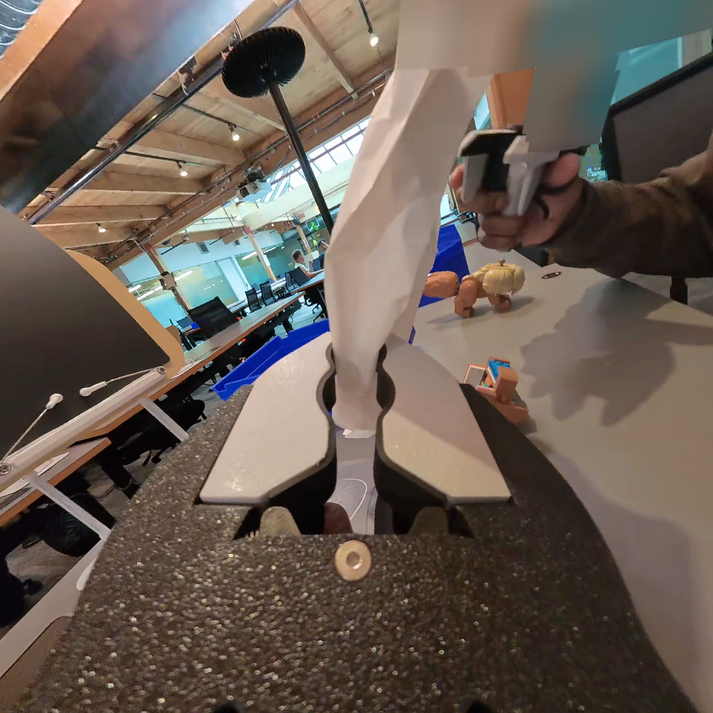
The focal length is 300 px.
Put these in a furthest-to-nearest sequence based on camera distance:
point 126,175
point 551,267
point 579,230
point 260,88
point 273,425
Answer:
1. point 126,175
2. point 260,88
3. point 551,267
4. point 579,230
5. point 273,425

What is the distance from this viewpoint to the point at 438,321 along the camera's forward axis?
634 mm

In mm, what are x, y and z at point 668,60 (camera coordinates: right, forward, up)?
(3023, 2901, 2868)

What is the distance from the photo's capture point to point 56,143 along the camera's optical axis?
7.315ft

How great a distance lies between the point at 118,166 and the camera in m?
4.553

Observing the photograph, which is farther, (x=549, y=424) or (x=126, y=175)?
(x=126, y=175)

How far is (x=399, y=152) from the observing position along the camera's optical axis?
0.077 meters

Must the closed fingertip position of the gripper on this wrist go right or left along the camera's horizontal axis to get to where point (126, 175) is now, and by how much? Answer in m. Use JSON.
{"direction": "left", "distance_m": 3.738}

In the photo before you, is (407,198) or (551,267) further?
(551,267)

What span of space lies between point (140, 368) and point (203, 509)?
47.1cm

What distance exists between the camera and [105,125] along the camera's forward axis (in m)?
2.089

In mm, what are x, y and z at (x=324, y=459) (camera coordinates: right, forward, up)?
(-8, 72, -25)

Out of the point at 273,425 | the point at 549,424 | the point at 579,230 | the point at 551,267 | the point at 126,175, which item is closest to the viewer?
the point at 273,425

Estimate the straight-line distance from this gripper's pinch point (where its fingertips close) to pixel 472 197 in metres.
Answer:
0.244

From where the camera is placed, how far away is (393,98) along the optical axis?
0.076 meters

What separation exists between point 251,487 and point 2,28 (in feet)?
9.121

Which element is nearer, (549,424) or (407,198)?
(407,198)

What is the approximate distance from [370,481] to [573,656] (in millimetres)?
258

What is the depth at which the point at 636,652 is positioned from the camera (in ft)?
0.142

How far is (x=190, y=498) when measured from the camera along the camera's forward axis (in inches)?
2.48

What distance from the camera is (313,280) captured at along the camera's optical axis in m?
4.453

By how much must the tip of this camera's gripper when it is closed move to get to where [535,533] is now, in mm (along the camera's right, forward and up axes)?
(35, -87, -43)

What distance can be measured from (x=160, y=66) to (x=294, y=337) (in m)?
2.379

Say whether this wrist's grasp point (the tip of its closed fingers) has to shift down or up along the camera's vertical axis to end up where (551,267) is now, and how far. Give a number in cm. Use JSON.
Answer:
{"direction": "up", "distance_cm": 18.4}

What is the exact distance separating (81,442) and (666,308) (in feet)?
6.876

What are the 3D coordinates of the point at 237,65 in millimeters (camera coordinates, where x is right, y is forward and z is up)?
(-528, 1322, 1284)

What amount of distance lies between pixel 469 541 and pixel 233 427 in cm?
6.1
